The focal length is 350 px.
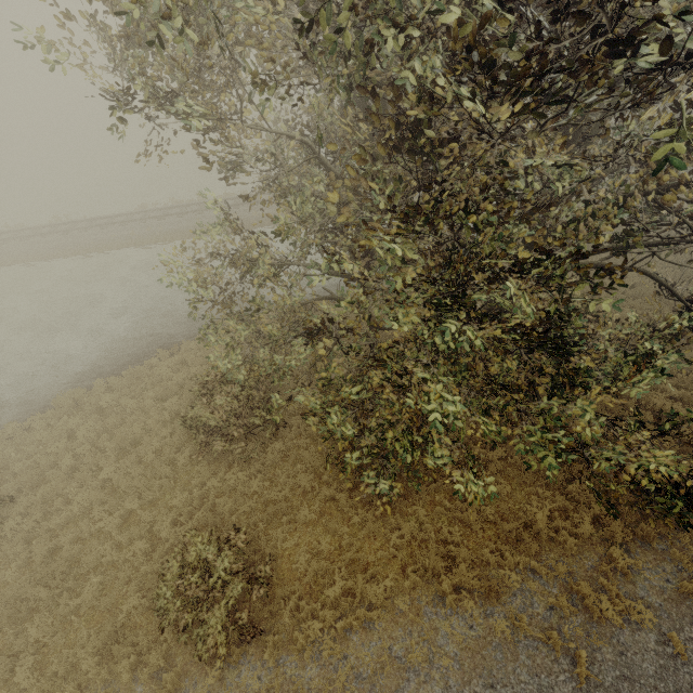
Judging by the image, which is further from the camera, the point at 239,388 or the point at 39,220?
the point at 39,220

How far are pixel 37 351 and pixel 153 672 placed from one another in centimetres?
1639

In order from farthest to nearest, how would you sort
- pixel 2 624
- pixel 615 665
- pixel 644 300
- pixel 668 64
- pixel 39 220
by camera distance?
pixel 39 220 > pixel 644 300 > pixel 2 624 > pixel 615 665 > pixel 668 64

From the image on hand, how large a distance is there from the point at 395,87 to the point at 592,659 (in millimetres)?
11681

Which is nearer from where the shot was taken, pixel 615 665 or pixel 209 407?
pixel 615 665

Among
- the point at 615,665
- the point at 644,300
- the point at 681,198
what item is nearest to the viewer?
the point at 681,198

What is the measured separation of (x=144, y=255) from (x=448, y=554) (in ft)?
84.0

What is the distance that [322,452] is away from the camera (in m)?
11.9

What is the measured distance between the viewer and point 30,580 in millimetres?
9492

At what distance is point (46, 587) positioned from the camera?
964 cm

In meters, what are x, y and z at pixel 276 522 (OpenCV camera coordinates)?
(-2.05, 5.15, 10.15)

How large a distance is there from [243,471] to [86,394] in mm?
8017

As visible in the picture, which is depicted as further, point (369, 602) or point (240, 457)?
point (240, 457)

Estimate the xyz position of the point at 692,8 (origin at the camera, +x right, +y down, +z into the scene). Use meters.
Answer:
(2.92, -2.86, 2.93)

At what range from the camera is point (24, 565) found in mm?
10086

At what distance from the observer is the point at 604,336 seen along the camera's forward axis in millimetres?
10391

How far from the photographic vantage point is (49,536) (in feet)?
34.7

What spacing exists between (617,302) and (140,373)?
1650 cm

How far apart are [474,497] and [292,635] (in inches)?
230

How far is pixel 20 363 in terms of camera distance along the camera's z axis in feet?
55.7

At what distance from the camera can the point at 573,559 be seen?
354 inches
